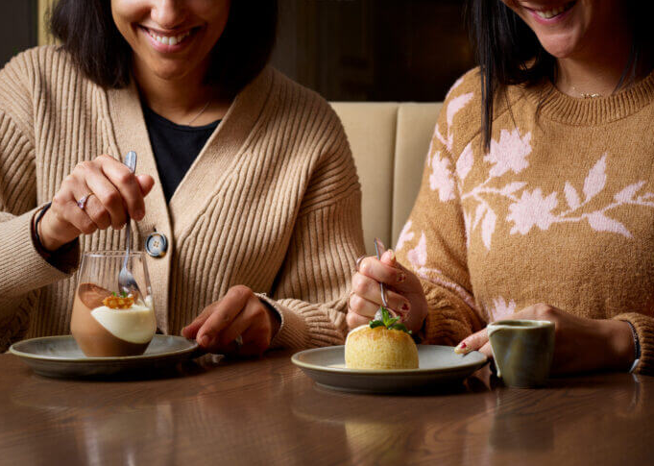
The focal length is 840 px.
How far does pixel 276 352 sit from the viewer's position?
126cm

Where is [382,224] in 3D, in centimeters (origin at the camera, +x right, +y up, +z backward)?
(14, 2, -214)

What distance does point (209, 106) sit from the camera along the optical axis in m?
1.67

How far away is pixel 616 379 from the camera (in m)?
1.07

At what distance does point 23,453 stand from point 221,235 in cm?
85

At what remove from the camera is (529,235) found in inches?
57.7

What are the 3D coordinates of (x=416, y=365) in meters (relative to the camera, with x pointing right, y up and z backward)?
(0.11, -0.16, -1.01)

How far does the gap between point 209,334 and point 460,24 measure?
7.35ft

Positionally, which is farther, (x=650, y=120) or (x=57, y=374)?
(x=650, y=120)

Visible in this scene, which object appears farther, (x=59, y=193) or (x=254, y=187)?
(x=254, y=187)

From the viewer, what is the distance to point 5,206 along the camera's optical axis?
153 centimetres

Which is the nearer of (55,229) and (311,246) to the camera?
(55,229)

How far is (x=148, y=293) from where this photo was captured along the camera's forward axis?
3.58ft

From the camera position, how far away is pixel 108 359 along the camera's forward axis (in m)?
0.99

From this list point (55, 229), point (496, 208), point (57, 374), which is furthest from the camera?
point (496, 208)

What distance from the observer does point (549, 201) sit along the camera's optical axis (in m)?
1.47

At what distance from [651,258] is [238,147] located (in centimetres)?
77

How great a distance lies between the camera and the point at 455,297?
59.3 inches

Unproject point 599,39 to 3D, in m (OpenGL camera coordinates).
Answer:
(0.48, 0.34, -1.47)

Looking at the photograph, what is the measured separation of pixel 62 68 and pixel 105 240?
0.36 m

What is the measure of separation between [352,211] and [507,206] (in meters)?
0.32

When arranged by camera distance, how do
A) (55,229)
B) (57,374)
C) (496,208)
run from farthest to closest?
(496,208)
(55,229)
(57,374)

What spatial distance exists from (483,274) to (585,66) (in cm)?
42
